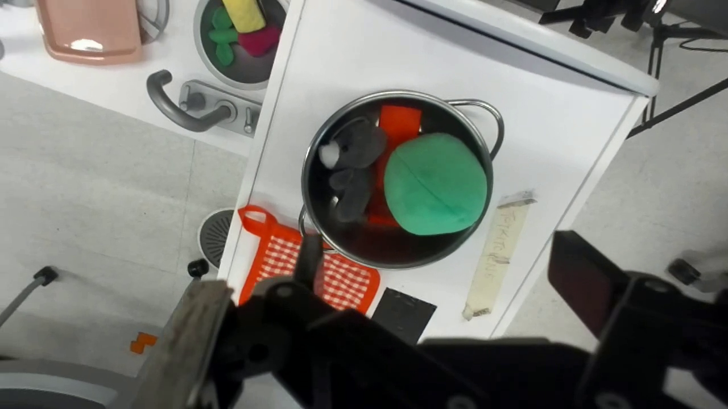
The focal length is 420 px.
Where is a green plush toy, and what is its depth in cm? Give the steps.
Position in the image: (435, 182)
Opposite edges: (384, 190), (485, 177)
Size in the image = √((485 − 384)² + (190 − 177)²) = 102 px
Real size ≈ 6.1 cm
Depth = focal length × real size / size in the image = 420 × 6.1 / 102 = 25.1 cm
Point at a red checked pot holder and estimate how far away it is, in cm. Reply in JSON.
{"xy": [350, 279], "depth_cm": 34.6}
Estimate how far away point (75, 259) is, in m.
1.372
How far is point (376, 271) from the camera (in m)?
0.339
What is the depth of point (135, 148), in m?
1.218
